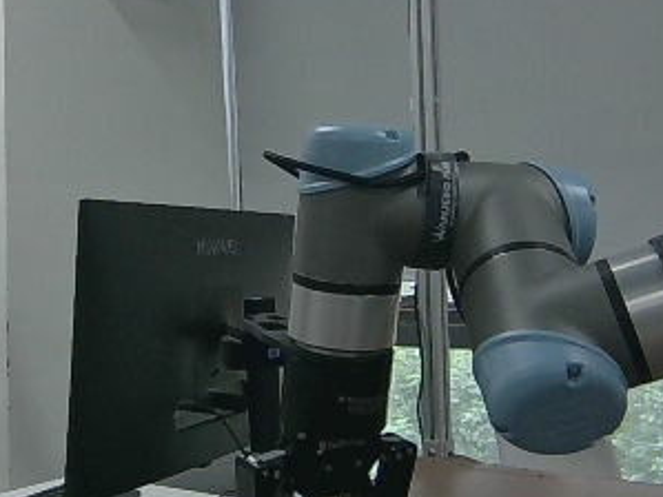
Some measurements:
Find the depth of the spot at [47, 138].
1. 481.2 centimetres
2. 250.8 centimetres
2
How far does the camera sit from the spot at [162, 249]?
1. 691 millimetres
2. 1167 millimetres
2
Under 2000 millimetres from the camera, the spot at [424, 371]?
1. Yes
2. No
1
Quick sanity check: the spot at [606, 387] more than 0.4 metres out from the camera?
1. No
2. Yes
2
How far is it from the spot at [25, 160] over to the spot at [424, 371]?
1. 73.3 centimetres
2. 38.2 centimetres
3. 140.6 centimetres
3
